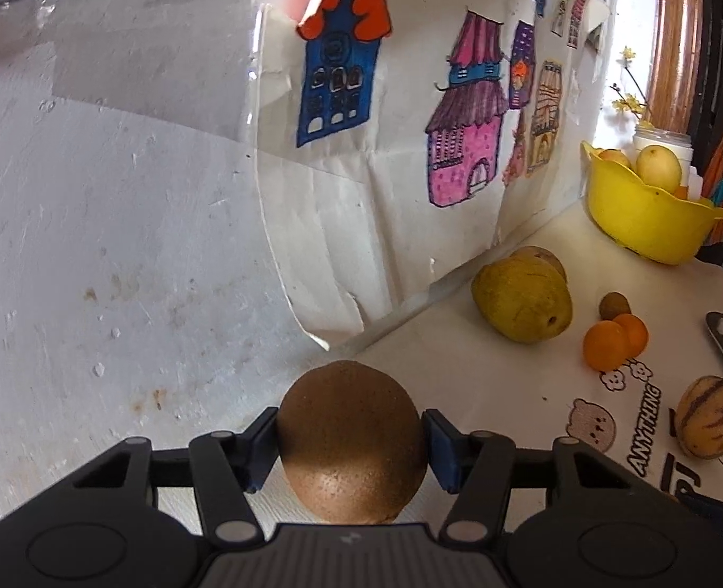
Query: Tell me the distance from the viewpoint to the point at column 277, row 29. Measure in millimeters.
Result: 101 mm from the camera.
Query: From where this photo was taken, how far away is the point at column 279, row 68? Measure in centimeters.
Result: I'd estimate 10.9 cm.
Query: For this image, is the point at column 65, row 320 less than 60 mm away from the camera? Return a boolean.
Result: false
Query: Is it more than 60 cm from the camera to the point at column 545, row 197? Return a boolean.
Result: false
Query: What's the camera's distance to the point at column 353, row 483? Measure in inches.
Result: The depth is 4.2 in.
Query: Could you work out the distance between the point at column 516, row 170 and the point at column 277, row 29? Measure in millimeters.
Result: 214 mm
